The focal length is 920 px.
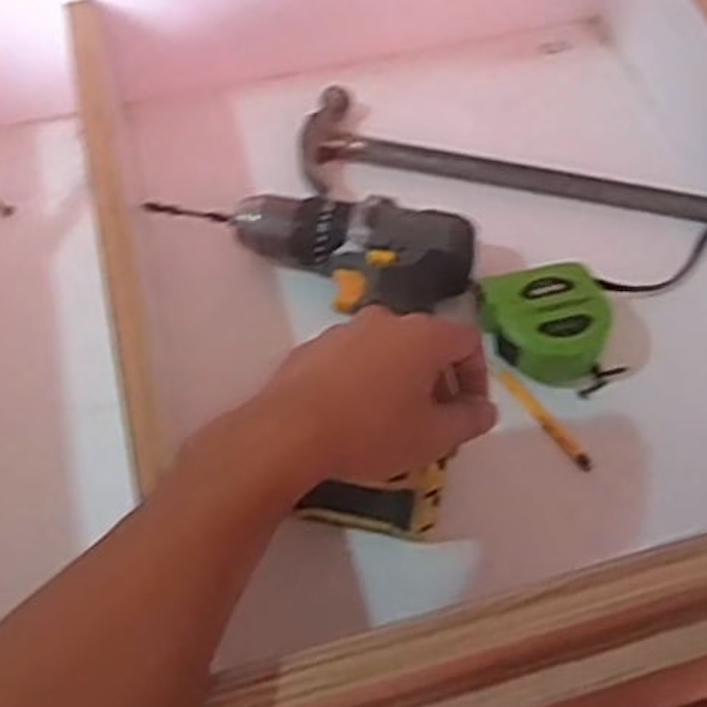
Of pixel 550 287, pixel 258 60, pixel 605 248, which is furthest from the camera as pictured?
pixel 258 60

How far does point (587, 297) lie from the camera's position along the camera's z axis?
0.57 meters

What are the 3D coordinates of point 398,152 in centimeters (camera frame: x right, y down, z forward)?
(3.3, -14.8, 67.4)

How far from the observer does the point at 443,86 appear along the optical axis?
739 mm

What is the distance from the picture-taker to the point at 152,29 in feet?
2.21

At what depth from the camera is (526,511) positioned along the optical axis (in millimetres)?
558

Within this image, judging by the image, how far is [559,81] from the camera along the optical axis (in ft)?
2.46

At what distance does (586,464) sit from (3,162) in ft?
1.55

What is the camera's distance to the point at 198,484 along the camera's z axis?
1.148 ft

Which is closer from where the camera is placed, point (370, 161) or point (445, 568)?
point (445, 568)

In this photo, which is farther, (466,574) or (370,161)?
(370,161)

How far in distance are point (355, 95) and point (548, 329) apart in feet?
0.89

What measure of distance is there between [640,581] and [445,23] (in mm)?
525

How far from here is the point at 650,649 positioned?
0.38 m

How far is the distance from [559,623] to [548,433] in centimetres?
21.4

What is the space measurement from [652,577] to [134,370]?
0.28 metres

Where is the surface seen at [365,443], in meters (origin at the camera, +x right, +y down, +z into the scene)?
(0.005, 0.039, 0.396)

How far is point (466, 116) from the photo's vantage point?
72.8cm

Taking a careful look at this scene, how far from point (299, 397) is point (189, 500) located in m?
0.07

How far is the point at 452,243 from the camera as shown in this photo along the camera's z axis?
23.25 inches

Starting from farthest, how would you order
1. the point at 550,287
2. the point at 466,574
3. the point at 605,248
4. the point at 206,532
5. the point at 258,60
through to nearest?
1. the point at 258,60
2. the point at 605,248
3. the point at 550,287
4. the point at 466,574
5. the point at 206,532

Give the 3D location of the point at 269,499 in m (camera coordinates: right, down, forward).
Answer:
(-0.033, 0.057, 0.363)
